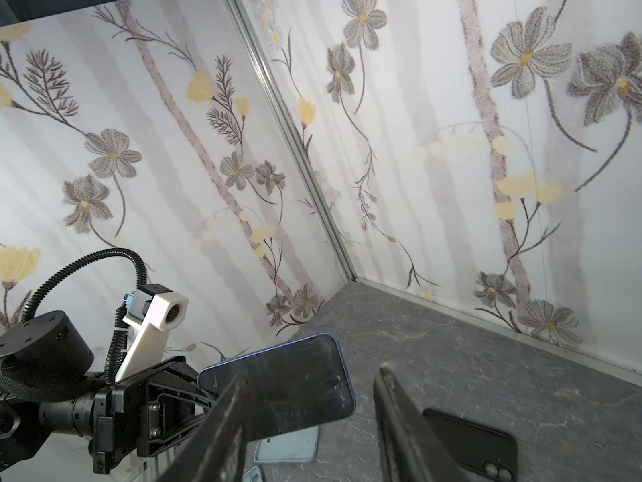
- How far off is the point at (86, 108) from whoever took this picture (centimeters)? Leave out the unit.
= 57.6
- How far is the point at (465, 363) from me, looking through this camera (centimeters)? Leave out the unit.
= 61.1
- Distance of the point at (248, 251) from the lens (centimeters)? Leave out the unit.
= 84.2
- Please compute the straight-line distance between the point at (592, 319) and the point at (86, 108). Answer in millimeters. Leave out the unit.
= 1093
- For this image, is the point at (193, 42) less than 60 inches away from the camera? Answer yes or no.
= Yes
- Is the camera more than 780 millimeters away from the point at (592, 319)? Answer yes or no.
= No
